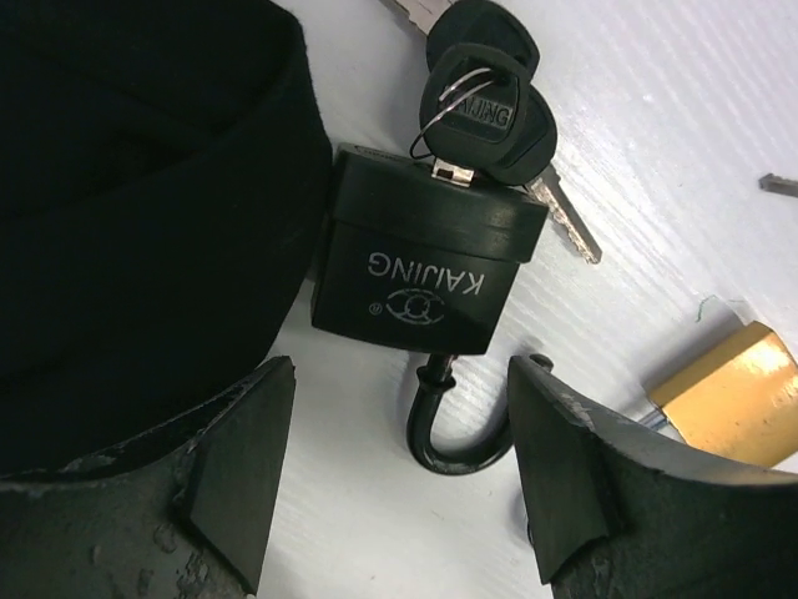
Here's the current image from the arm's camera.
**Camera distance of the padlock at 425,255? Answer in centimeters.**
12.2cm

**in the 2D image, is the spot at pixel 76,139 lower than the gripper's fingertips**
no

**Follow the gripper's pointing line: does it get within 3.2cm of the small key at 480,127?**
no

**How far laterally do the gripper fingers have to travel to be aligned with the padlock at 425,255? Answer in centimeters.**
right: 0.7cm

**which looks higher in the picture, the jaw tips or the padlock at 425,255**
the padlock at 425,255

